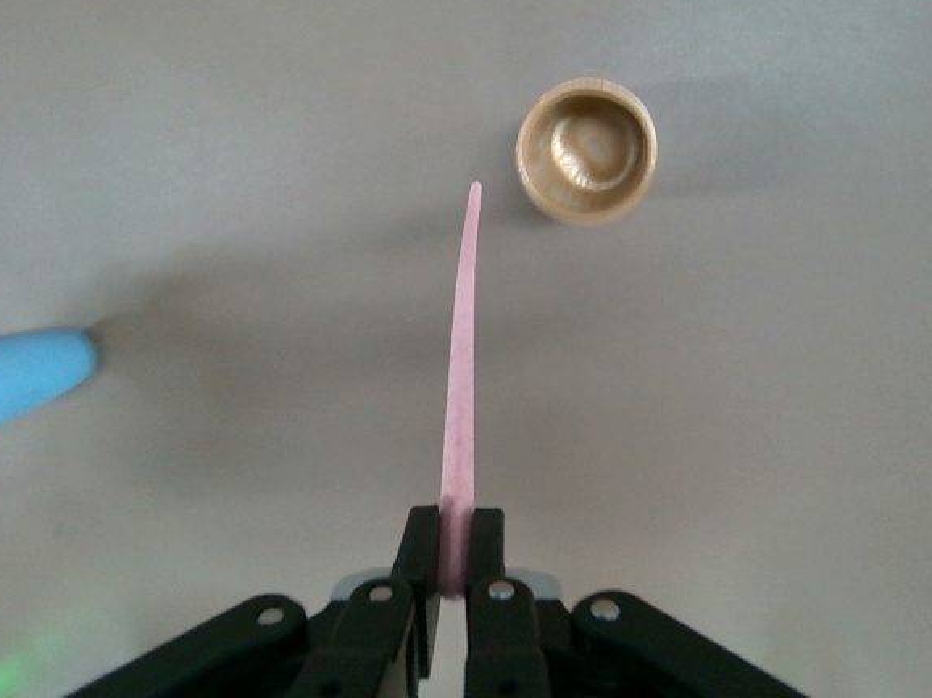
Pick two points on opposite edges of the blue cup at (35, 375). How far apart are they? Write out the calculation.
Real span ~ 6.7 cm
Edges: (28, 333), (40, 404)
Apparent span = sqrt((40 - 28)**2 + (404 - 333)**2) = 72 px
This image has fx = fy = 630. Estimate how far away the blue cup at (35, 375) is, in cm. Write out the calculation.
Depth = focal length * real span / apparent span = 630 * 6.7 / 72 = 58.6 cm
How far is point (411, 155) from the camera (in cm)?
50.9
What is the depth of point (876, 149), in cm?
43.6
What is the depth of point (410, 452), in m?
0.59
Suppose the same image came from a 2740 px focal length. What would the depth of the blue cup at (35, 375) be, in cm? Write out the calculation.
Depth = focal length * real span / apparent span = 2740 * 6.7 / 72 = 255.0 cm
